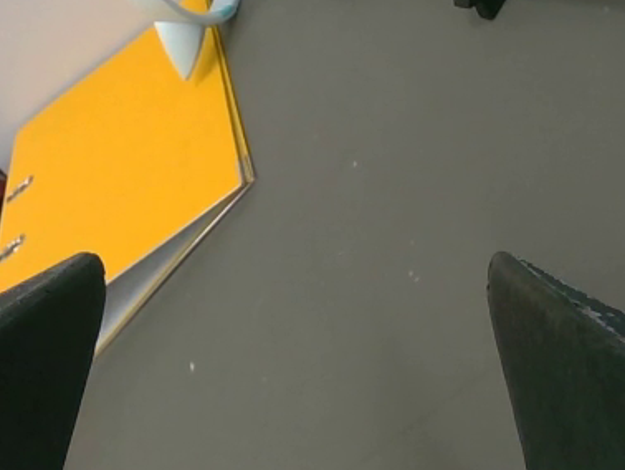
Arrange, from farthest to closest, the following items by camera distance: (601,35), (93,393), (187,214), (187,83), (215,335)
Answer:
(187,83) → (93,393) → (187,214) → (215,335) → (601,35)

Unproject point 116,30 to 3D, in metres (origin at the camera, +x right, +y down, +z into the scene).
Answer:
(-0.207, -0.216, 0.666)

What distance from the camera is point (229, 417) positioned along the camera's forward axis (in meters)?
0.37

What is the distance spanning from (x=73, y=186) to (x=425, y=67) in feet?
1.20

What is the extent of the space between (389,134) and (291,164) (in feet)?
0.28

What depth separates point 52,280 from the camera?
12.2cm

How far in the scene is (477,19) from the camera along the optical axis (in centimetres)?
32.3

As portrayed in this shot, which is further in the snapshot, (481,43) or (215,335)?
(215,335)

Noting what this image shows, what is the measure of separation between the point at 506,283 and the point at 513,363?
0.054 ft

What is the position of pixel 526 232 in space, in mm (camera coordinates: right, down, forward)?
(86, -1, 262)

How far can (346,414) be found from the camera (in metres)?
0.31

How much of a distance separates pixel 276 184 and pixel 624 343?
33.3 centimetres

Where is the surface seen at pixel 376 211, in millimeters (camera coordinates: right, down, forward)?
(33, -13, 336)

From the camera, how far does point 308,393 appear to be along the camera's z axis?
33.0cm

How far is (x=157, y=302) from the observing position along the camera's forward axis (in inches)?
19.17

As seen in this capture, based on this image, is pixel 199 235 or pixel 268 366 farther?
pixel 199 235

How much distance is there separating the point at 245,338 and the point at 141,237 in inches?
5.31

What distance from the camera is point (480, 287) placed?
27.1cm

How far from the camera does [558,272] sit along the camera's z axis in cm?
24.6

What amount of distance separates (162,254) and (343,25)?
204mm

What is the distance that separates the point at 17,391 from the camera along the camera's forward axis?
0.349ft

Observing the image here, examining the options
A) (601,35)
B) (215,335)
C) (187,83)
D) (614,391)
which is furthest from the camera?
(187,83)
